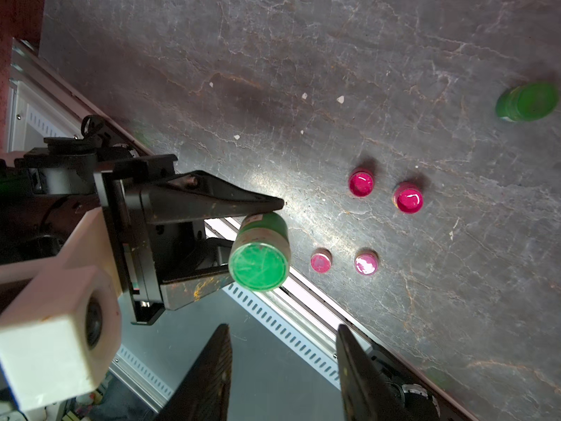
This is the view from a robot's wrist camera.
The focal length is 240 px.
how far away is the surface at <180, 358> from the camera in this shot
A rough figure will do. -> 55 centimetres
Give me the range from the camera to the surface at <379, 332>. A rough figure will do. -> 38 centimetres
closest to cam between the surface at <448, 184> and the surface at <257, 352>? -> the surface at <448, 184>
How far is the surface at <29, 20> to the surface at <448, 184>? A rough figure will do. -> 76 centimetres
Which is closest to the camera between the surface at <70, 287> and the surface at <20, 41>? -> the surface at <70, 287>
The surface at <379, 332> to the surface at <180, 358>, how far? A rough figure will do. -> 44 centimetres
